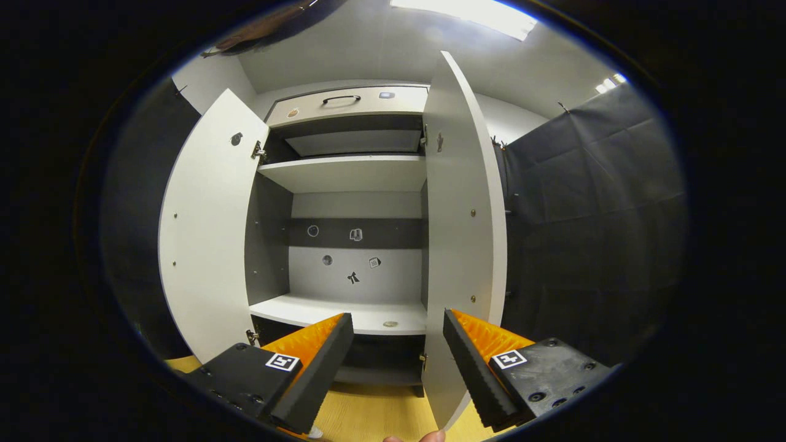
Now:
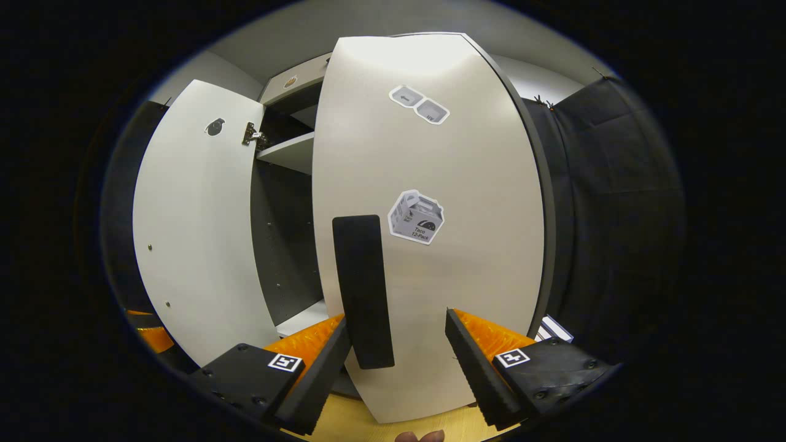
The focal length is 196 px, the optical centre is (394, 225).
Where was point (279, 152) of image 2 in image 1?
[275, 169]
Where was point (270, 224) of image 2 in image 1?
[257, 223]
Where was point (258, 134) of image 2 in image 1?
[262, 151]
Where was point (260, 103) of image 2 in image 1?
[267, 125]
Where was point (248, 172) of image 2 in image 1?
[250, 181]
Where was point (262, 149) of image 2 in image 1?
[262, 164]
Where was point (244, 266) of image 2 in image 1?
[236, 249]
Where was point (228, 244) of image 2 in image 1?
[229, 230]
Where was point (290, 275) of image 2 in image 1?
[264, 266]
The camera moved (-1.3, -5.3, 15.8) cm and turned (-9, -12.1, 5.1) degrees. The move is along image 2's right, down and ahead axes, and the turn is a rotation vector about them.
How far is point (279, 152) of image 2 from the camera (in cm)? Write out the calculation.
In image 1: (275, 169)
Lens distortion: too large to triangulate
Depth ≈ 33.0 cm
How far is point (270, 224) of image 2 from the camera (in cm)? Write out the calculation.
In image 1: (257, 223)
Lens distortion: too large to triangulate
Depth ≈ 37.8 cm
